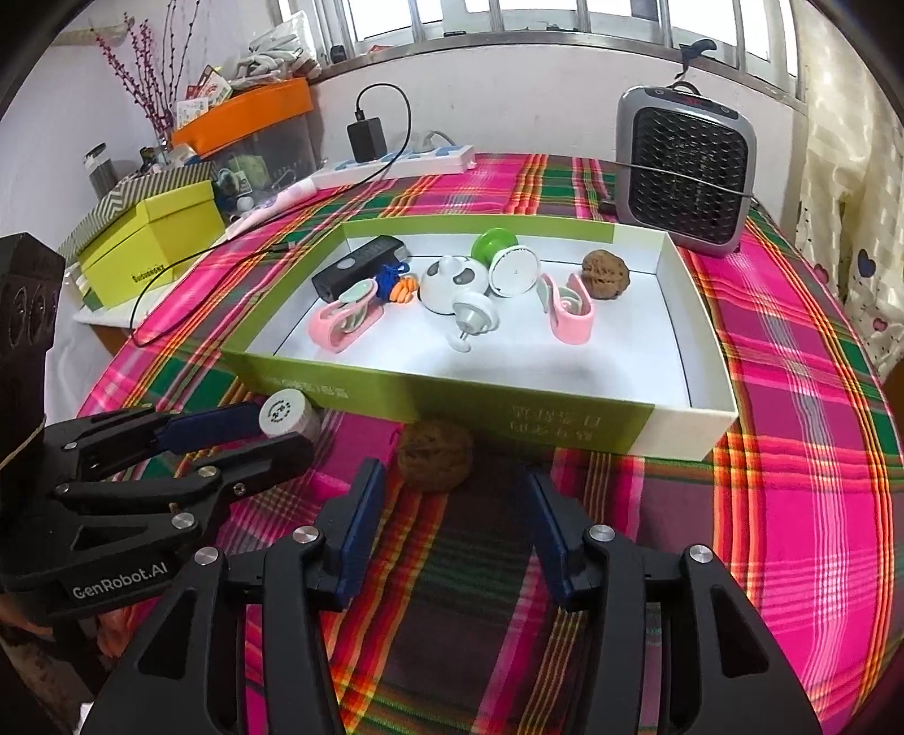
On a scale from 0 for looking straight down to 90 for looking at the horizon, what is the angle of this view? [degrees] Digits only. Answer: 43
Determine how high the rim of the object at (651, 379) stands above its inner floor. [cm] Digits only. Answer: 3.5
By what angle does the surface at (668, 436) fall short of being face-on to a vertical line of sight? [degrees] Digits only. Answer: 90
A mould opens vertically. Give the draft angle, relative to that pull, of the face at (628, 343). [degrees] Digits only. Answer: 89
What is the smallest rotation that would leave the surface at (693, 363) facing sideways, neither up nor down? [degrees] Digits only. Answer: 3
